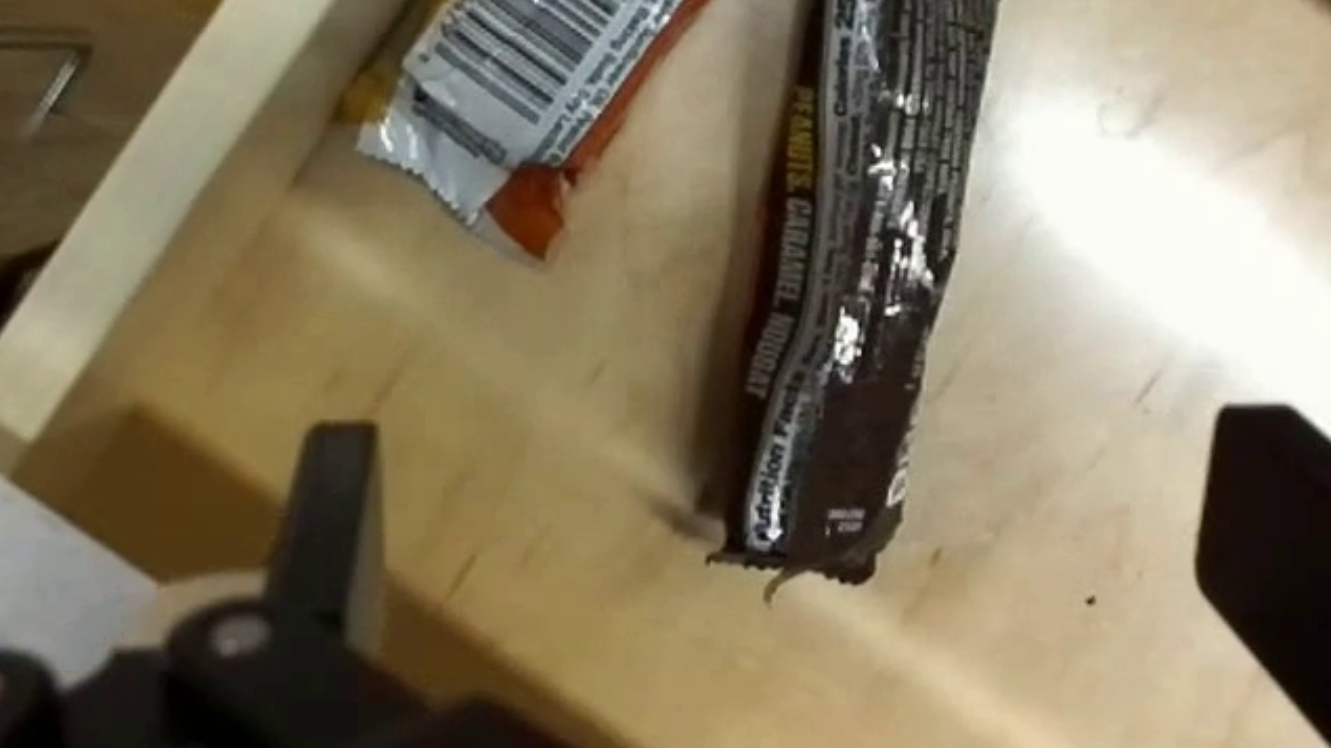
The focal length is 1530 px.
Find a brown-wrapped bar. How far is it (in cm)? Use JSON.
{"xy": [868, 246], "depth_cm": 27.1}
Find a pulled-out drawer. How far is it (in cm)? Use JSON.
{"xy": [514, 390], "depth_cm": 30.8}
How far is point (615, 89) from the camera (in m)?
0.27
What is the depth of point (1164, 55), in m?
0.29
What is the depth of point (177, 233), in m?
0.22
